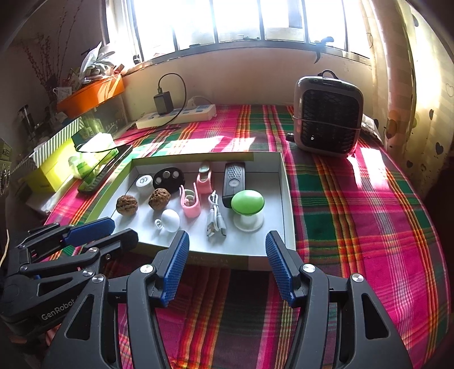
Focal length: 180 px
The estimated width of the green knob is 3.3 cm.
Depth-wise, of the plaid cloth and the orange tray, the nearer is the plaid cloth.
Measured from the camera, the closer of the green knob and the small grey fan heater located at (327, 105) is the green knob.
